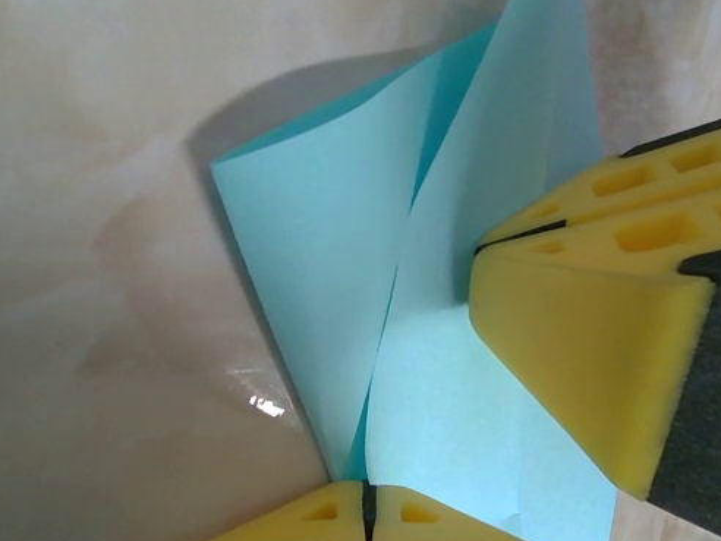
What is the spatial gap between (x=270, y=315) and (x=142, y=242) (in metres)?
0.02

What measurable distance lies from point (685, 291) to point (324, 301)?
4.6 cm

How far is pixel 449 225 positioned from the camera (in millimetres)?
98

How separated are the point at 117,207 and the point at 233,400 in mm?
29

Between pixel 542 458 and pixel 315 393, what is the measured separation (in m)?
0.08

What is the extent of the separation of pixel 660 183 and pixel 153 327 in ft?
0.26

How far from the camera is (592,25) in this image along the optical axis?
129mm

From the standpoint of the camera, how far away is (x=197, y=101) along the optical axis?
6.9 centimetres

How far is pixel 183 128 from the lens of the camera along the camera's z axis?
0.07 m

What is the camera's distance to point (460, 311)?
0.10 m

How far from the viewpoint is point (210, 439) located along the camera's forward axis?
0.245 feet

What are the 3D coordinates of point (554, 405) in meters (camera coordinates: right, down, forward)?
(0.030, 0.021, 0.088)

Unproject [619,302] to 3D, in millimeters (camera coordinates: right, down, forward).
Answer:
(33, 4, 73)

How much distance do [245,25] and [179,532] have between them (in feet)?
0.21

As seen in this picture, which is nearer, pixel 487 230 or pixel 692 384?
pixel 692 384

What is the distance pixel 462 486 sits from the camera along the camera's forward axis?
11.3 cm

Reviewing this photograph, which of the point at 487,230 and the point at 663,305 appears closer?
the point at 663,305

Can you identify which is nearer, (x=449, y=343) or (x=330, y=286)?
(x=330, y=286)

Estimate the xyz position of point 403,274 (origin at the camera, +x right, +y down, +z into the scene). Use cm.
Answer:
(0.7, 0.1, 9.3)

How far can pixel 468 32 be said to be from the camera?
100 mm

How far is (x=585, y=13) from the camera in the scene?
0.411 feet
